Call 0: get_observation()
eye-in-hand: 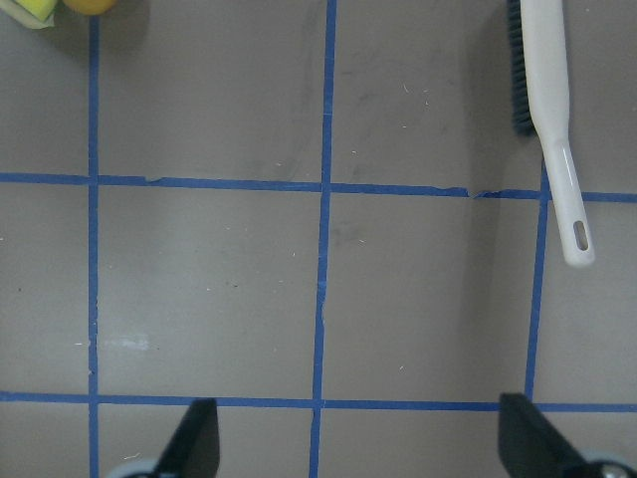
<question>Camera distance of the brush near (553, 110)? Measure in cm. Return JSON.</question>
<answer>{"value_cm": 43.4}</answer>
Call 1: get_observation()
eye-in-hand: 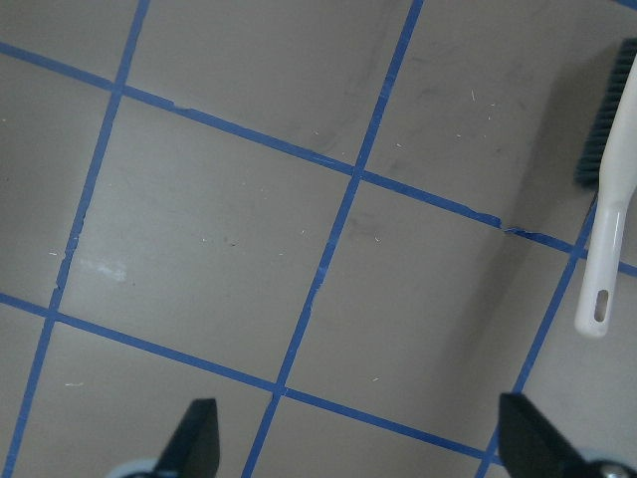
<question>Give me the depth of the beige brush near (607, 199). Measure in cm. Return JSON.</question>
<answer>{"value_cm": 40.3}</answer>
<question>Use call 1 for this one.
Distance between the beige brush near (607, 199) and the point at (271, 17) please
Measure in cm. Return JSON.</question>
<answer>{"value_cm": 34.6}</answer>
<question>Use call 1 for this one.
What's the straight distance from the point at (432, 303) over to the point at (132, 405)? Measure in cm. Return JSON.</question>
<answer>{"value_cm": 33.2}</answer>
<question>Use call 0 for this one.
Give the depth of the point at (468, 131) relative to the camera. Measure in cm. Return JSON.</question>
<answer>{"value_cm": 49.1}</answer>
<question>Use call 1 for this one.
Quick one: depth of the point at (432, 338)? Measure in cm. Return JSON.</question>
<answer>{"value_cm": 47.9}</answer>
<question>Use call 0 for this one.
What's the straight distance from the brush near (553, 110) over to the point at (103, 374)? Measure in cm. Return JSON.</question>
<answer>{"value_cm": 53.3}</answer>
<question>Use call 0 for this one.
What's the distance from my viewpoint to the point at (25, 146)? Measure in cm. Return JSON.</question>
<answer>{"value_cm": 47.8}</answer>
